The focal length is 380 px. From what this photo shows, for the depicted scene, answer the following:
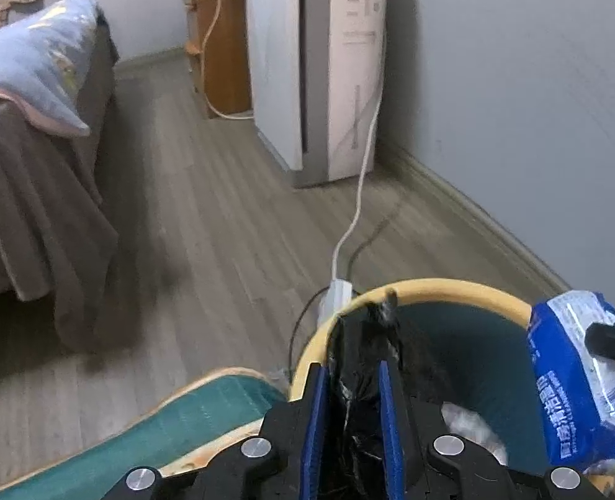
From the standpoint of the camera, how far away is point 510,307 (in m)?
0.312

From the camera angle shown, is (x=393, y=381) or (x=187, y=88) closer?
(x=393, y=381)

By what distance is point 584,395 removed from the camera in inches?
5.91

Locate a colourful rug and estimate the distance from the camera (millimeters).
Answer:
[208,404], 283 millimeters

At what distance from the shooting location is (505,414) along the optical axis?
346 millimetres

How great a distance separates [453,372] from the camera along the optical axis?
0.376 metres

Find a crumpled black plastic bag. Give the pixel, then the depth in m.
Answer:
(360, 348), 0.125 m

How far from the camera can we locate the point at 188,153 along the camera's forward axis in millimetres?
1177

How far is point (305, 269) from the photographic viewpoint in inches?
29.41

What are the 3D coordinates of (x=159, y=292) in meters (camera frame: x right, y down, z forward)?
(-0.297, 0.080, 0.718)

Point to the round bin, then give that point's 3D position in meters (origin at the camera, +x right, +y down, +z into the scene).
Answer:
(438,289), at (0.118, 0.035, 0.330)

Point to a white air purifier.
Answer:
(320, 69)

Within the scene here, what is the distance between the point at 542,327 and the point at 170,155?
1.200 meters

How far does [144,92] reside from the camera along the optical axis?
186.1 cm

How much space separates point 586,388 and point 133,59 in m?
3.225

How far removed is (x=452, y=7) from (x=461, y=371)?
687 millimetres

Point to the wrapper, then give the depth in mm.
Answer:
(587, 386), 153 mm

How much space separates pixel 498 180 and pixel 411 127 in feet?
1.000

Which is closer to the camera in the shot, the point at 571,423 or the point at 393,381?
the point at 393,381

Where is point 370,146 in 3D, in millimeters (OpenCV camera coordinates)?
(156, -269, 951)

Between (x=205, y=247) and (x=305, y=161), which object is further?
(x=305, y=161)

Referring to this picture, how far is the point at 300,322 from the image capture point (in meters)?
0.648
